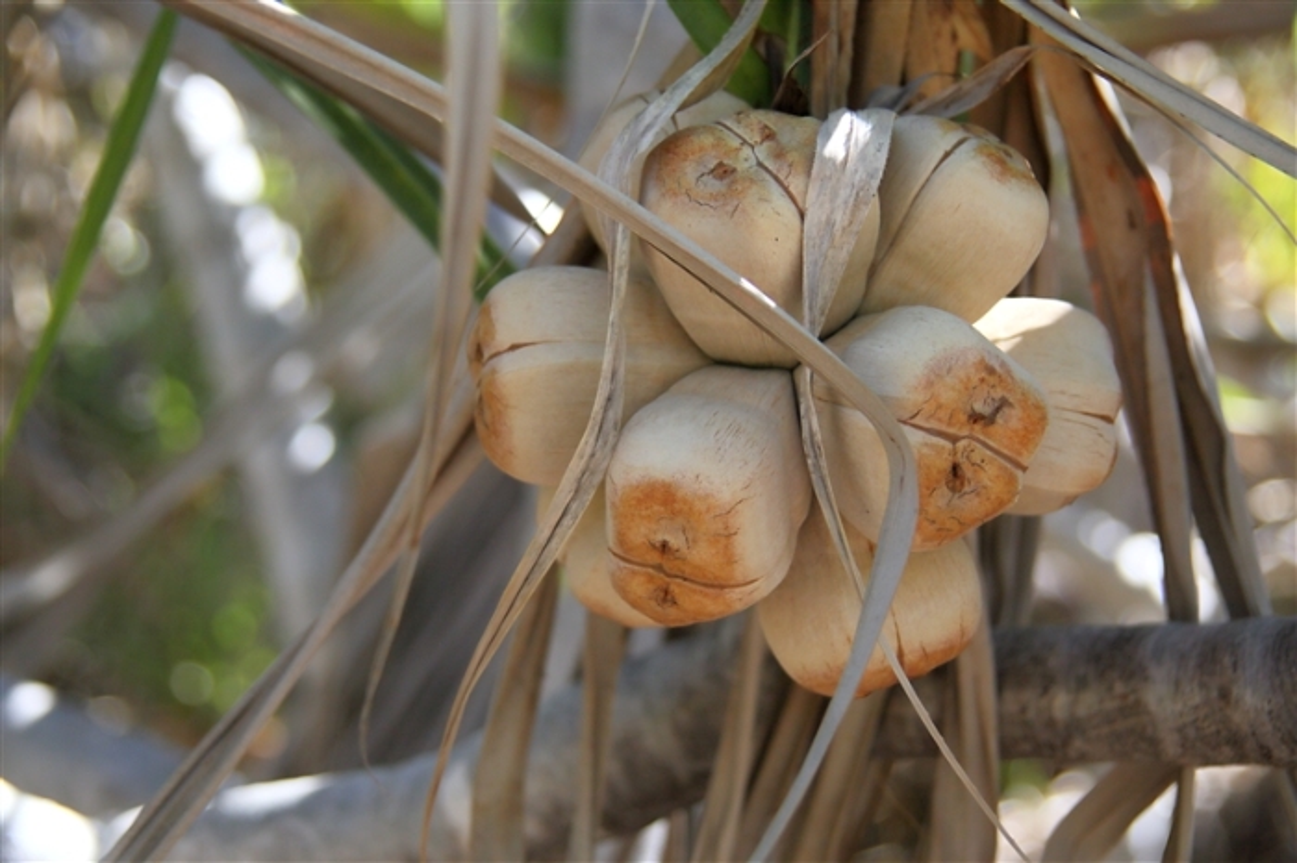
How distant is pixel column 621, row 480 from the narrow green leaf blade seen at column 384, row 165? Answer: 22.1 cm
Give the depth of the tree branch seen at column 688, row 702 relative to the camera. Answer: 59.3 cm
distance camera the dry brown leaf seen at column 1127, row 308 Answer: 52.7 cm
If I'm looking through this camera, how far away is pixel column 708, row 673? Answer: 58.7 cm
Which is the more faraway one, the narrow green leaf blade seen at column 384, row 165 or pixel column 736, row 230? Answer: The narrow green leaf blade seen at column 384, row 165
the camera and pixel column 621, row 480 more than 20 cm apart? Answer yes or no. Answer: Yes
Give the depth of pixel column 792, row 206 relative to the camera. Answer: 43.2 cm
